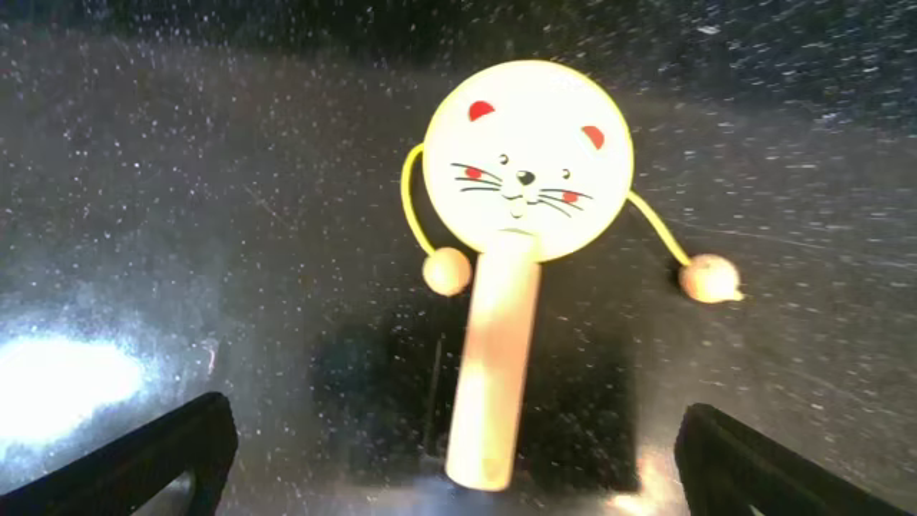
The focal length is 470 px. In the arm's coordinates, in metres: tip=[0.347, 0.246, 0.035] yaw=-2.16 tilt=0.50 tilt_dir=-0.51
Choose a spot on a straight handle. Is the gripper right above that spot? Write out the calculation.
Straight handle: pixel (493, 380)
Where the gripper would land: (458, 401)
Error right in the image ≈ 0.007 m
Error up in the image ≈ 0.005 m
Image right, in the arm's axes = (cos(yaw), sin(yaw)) = (cos(-2.16), sin(-2.16)) = (-0.556, -0.831)
Image up, in the arm's axes = (-sin(yaw), cos(yaw)) = (0.831, -0.556)
Move = error right × image right + error up × image up = 0.007 × (-0.556, -0.831) + 0.005 × (0.831, -0.556) = (0.000, -0.009) m
Goal = tip + move = (0.347, 0.246) + (0.000, -0.009) = (0.347, 0.237) m
Distance to move = √(0.000² + (-0.009)²) = 0.009 m
Lined up (within 0.02 m)? 0.009 < 0.02, so yes
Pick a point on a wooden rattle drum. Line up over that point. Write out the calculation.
Wooden rattle drum: pixel (526, 158)
Where the gripper would land: (458, 401)
Error right in the image ≈ 0.014 m
Error up in the image ≈ 0.055 m
Image right, in the arm's axes = (cos(yaw), sin(yaw)) = (cos(-2.16), sin(-2.16)) = (-0.556, -0.831)
Image up, in the arm's axes = (-sin(yaw), cos(yaw)) = (0.831, -0.556)
Move = error right × image right + error up × image up = 0.014 × (-0.556, -0.831) + 0.055 × (0.831, -0.556) = (0.038, -0.042) m
Goal = tip + move = (0.347, 0.246) + (0.038, -0.042) = (0.385, 0.204) m
Distance to move = √(0.038² + (-0.042)²) = 0.057 m
Already lined up (within 0.02 m)? 0.057 ≥ 0.02, so no
